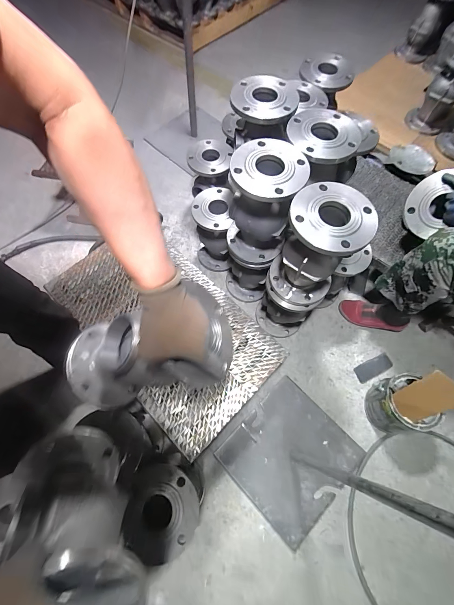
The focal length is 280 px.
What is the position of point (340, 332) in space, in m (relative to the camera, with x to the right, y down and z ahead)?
(0.431, 0.113, 1.055)

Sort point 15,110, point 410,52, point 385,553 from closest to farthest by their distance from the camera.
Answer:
point 15,110
point 385,553
point 410,52

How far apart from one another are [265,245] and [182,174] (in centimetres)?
76.5

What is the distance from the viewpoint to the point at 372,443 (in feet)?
2.972

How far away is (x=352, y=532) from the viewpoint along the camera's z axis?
2.669 feet

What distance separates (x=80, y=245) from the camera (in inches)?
46.77

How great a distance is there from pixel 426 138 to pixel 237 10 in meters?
1.467

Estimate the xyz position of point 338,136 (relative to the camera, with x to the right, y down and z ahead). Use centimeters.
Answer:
(26.8, -40.0, 67.0)

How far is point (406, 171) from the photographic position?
3.642 feet

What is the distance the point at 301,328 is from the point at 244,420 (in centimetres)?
39.0

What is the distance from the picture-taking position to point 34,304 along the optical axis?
57.1 centimetres

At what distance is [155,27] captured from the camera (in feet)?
5.657

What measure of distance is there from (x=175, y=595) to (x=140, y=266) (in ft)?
3.109

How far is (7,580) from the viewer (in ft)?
0.814

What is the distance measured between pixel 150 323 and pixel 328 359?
0.841 m

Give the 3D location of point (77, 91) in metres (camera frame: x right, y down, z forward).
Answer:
(-0.130, -0.183, 0.241)

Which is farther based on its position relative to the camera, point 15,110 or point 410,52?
point 410,52

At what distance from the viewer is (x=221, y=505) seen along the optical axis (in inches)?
32.99

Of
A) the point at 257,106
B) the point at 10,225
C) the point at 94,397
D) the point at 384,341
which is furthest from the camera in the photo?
the point at 10,225

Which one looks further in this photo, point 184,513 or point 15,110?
point 184,513

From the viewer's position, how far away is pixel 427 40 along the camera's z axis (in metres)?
1.628

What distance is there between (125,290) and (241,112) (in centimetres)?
59.9

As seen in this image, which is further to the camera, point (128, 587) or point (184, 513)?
point (184, 513)
